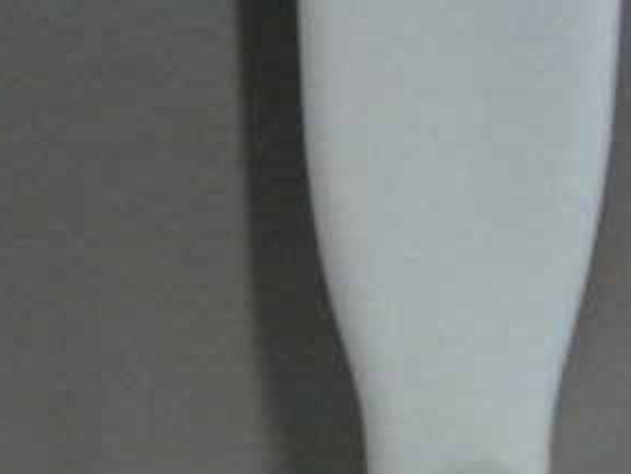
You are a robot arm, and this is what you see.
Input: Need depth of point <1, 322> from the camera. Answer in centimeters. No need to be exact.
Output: 19cm
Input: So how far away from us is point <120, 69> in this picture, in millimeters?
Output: 182mm
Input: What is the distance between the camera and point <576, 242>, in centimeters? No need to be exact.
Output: 14cm
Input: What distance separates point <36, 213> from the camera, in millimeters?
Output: 185mm
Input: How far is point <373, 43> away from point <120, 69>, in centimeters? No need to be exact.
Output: 6cm
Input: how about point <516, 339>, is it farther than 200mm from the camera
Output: No
